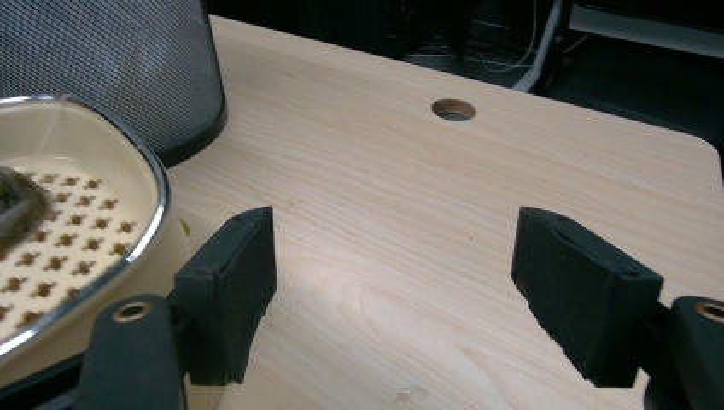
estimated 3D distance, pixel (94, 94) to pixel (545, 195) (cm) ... 37.2
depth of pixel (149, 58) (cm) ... 28.7
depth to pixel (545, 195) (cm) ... 31.7
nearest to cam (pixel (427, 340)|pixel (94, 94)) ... pixel (427, 340)
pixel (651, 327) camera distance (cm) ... 6.5
